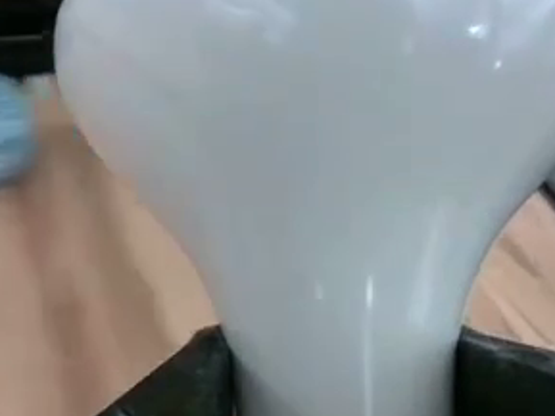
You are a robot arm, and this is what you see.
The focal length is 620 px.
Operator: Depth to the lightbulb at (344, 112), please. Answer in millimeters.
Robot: Somewhere near 84 millimeters.
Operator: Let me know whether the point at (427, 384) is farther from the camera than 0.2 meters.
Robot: no
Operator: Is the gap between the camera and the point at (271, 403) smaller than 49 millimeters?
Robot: no
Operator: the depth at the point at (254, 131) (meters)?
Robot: Close to 0.086 meters.
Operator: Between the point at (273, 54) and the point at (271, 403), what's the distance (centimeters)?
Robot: approx 5.1 centimeters
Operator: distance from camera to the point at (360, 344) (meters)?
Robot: Around 0.089 meters.
